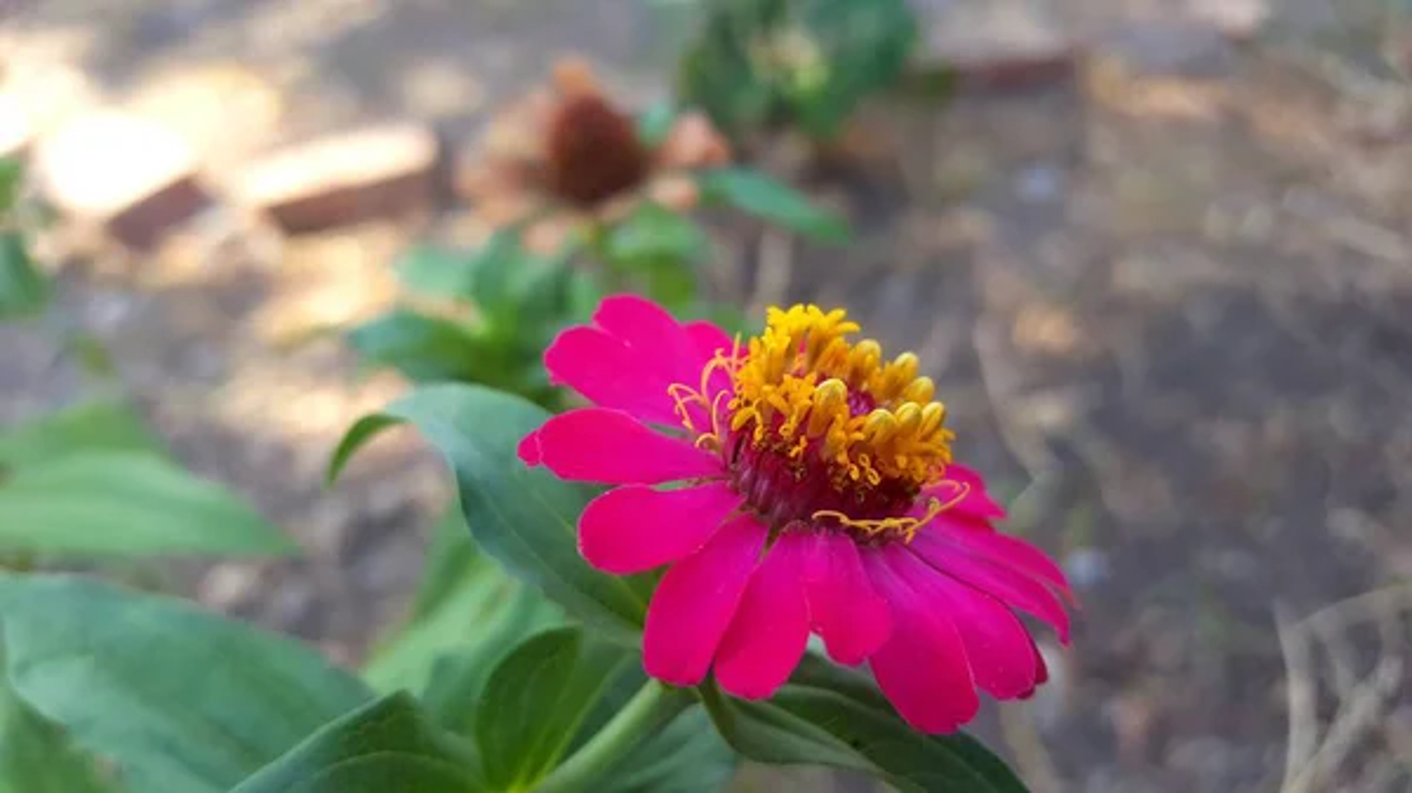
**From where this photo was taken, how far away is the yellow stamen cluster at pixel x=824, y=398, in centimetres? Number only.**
19.0

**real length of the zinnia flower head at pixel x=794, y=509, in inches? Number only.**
2.3

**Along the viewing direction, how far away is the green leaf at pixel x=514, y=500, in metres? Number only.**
0.190

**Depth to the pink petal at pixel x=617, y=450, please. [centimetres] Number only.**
18.3

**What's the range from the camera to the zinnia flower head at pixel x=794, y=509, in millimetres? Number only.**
187

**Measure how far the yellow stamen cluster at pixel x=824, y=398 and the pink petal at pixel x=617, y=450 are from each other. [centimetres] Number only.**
2.2

